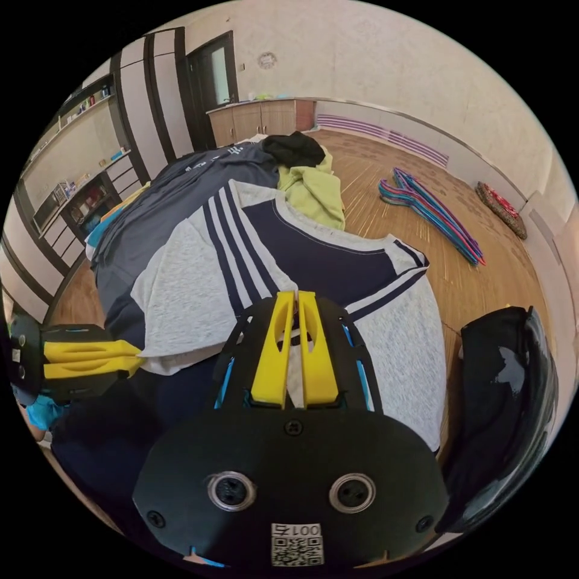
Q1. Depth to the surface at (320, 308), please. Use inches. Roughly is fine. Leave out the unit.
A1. 4

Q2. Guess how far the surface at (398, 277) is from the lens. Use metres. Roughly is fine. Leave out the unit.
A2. 0.23

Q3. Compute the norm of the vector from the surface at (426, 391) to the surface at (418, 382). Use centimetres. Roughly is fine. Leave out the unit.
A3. 2

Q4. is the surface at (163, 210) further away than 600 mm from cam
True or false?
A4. false

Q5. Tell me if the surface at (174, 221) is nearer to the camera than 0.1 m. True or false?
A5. false

